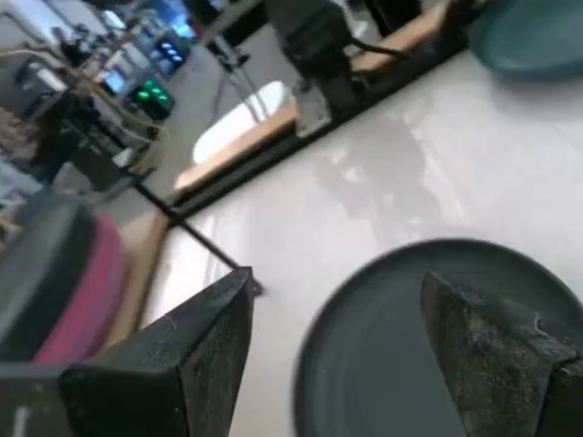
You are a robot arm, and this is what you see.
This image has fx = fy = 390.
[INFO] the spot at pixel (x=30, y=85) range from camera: 140 inches.
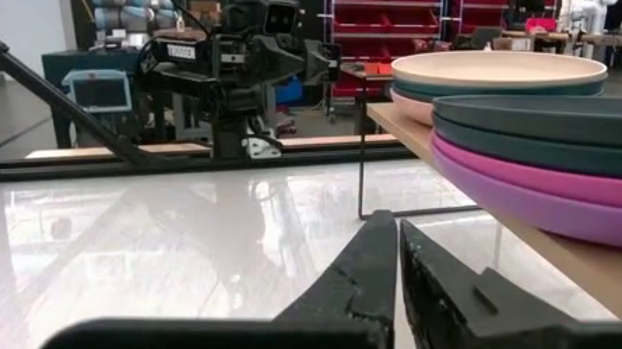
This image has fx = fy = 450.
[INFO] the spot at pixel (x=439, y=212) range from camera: 23 inches.
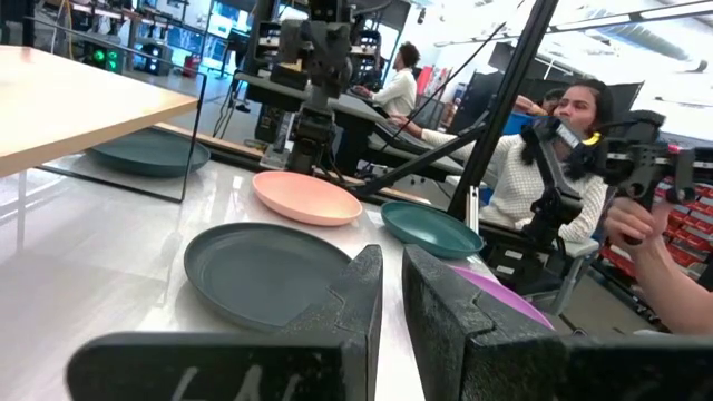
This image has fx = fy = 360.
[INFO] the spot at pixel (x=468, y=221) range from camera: 30 inches.
